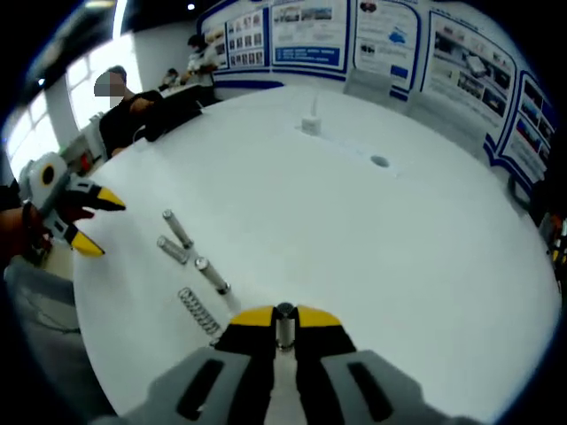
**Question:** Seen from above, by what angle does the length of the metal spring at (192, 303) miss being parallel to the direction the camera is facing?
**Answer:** Around 47°

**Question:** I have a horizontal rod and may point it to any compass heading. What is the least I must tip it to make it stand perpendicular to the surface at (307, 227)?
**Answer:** Around 90°

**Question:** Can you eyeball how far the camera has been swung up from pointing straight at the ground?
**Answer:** Around 42°

